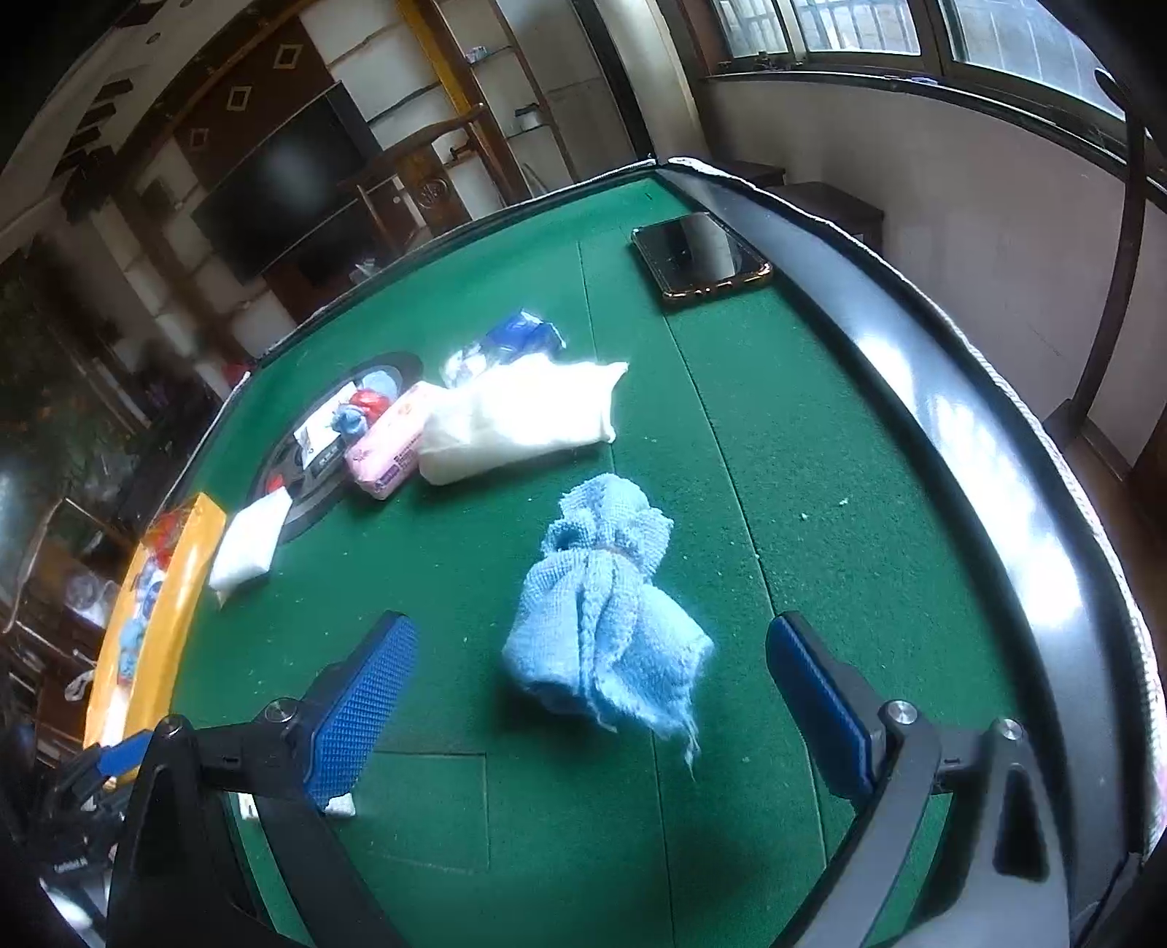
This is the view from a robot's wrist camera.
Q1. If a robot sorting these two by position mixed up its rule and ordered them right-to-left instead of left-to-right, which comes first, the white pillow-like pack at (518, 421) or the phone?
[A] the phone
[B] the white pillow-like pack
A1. A

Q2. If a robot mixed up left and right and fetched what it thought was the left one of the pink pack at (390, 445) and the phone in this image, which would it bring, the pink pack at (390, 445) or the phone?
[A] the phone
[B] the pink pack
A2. A

